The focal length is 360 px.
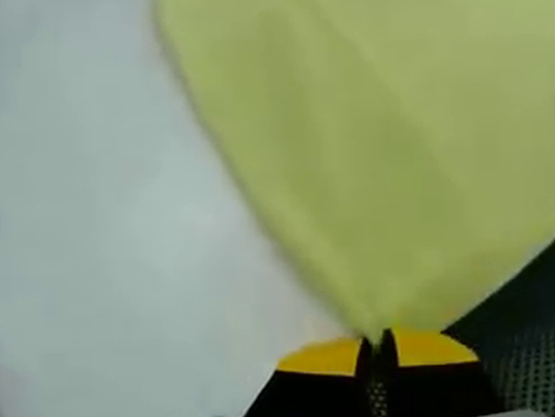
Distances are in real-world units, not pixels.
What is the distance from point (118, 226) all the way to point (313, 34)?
118 mm

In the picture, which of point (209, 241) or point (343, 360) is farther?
point (209, 241)

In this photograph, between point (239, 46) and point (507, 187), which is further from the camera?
point (239, 46)

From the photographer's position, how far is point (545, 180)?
4.91 inches

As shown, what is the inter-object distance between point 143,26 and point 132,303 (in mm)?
131

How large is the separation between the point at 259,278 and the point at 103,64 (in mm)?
129

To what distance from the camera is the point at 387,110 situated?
13.7 centimetres

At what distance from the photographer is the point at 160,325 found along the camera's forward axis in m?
0.132

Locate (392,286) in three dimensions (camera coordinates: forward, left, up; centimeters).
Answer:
(11.9, -3.9, -2.8)

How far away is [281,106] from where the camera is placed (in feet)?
0.466

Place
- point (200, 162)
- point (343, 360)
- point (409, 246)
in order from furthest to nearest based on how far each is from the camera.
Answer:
point (200, 162)
point (409, 246)
point (343, 360)

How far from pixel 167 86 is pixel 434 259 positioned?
0.133m

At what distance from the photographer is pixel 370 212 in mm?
126

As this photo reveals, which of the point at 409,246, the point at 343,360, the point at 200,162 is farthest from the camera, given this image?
the point at 200,162

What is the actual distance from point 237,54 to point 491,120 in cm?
11.7

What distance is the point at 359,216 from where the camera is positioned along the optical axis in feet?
0.414

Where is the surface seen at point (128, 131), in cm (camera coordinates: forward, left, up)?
(14.8, 6.8, 3.1)

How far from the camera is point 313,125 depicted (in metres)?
0.138

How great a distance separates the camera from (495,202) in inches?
4.81

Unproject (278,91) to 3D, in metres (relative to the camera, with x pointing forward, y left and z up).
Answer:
(0.143, 0.001, 0.048)

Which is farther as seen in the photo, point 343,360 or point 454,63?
point 454,63

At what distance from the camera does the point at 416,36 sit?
0.144 meters

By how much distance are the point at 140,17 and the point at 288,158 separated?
4.52 inches
